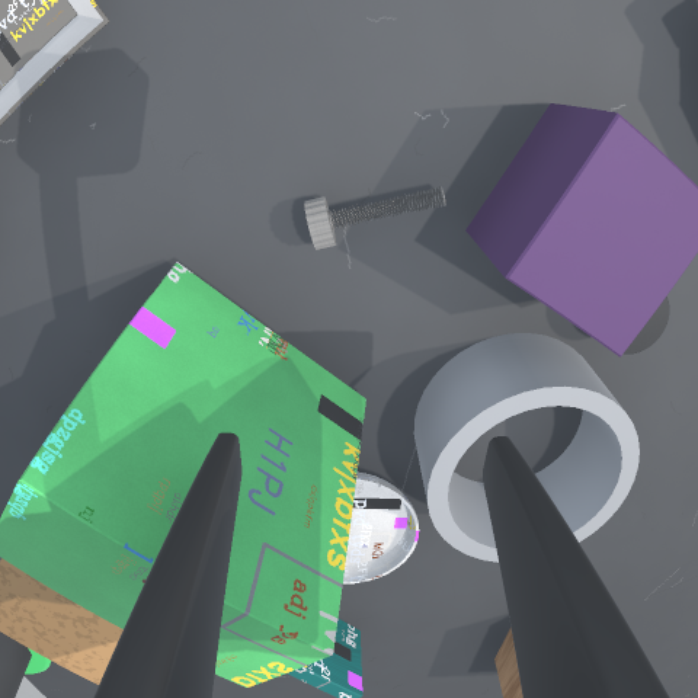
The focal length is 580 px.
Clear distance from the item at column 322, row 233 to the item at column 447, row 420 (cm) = 7
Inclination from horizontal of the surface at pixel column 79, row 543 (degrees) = 11
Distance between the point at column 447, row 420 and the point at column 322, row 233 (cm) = 9
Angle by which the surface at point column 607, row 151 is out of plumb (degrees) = 89
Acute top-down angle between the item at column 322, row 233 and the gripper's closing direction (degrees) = 15
